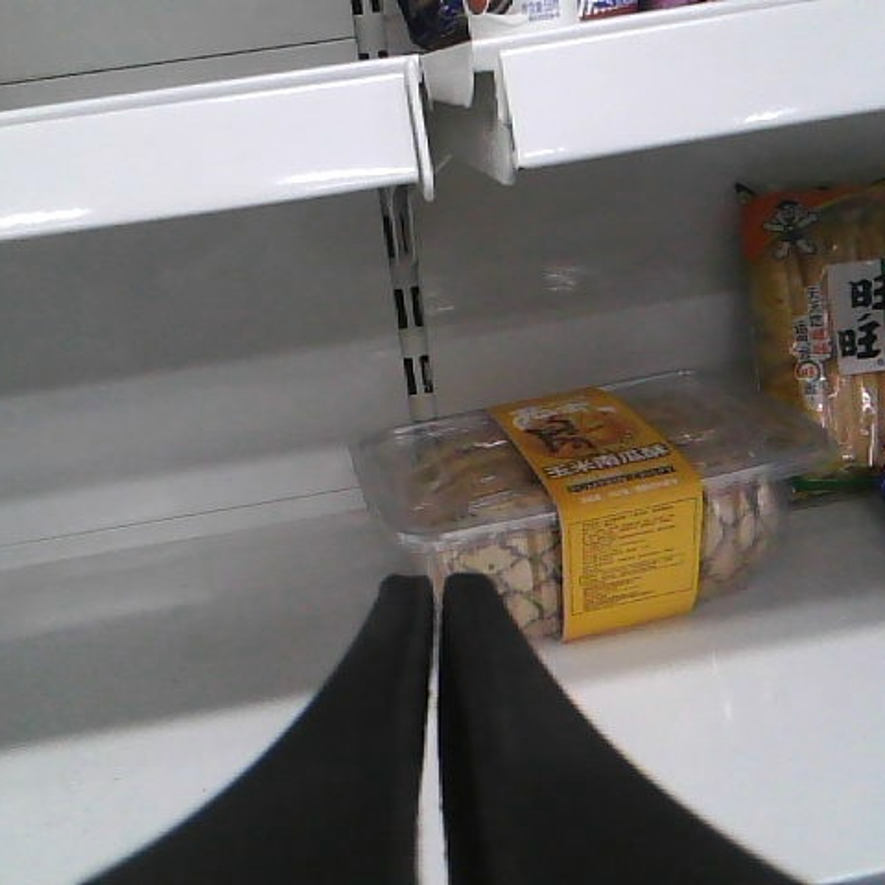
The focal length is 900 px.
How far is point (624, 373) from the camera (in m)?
0.636
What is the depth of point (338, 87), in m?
0.237
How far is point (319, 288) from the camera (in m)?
0.595
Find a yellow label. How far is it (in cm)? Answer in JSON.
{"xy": [605, 507], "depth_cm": 43.6}
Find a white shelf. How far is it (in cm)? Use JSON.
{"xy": [128, 609], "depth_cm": 57.5}
